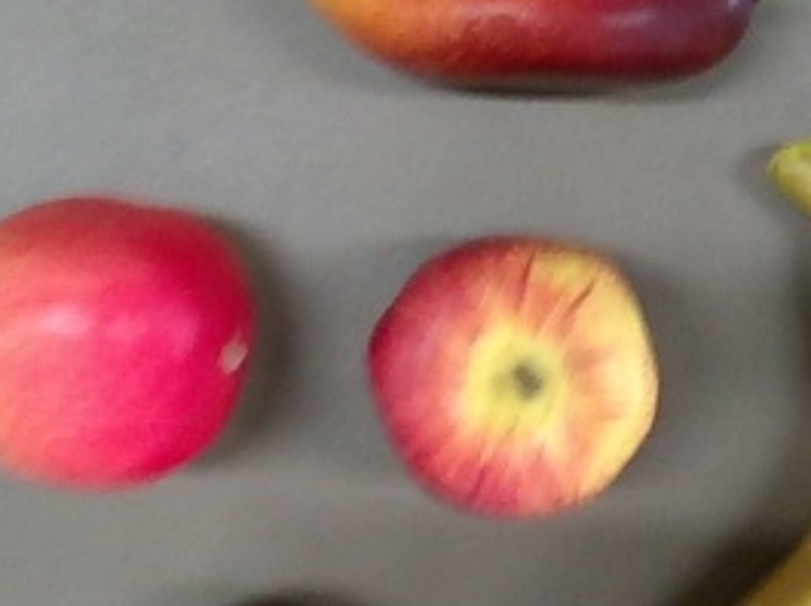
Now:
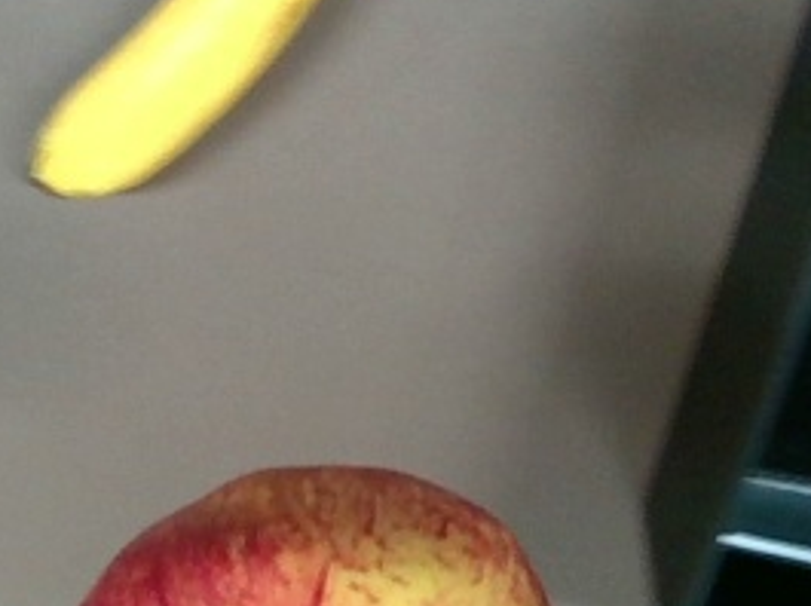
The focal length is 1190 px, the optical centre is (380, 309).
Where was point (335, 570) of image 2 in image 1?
out of view
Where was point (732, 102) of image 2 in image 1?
out of view
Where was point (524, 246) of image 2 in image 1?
out of view
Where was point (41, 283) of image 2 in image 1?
out of view
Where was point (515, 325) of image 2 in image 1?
out of view
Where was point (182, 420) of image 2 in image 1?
out of view
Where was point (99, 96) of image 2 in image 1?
out of view
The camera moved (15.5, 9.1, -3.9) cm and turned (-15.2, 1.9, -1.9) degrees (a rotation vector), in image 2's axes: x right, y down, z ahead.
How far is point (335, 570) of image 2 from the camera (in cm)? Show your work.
Same point in image 1: out of view, so can't triangulate
Depth by eye ≈ 13.1 cm
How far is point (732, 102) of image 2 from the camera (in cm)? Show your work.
Same point in image 1: out of view, so can't triangulate
Depth by eye ≈ 38.8 cm
